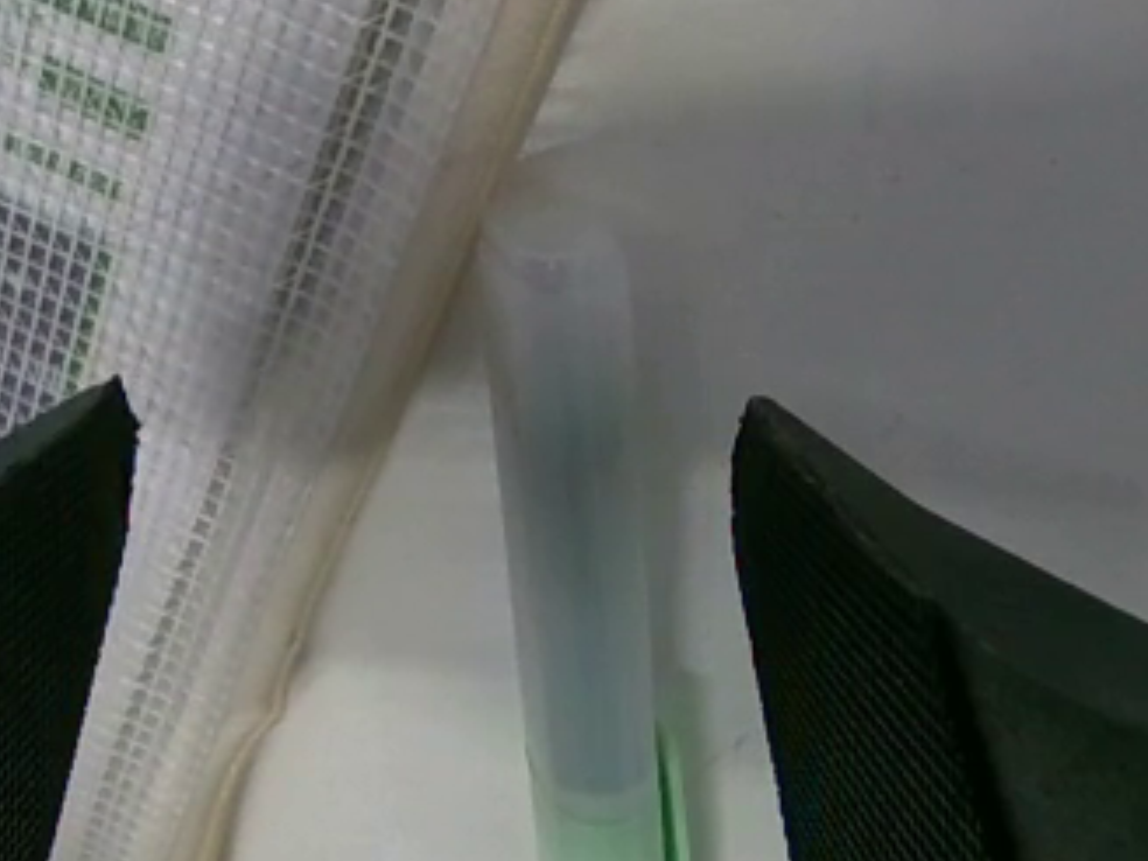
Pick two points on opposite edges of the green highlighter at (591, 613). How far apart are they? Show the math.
Real size ≈ 1.6 cm
Edge pixels: (517, 621), (649, 607)
Apparent size = sqrt((649 - 517)^2 + (621 - 607)^2) = 133 px
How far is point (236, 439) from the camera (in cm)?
17.2
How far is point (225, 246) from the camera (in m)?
0.160
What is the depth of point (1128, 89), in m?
0.139
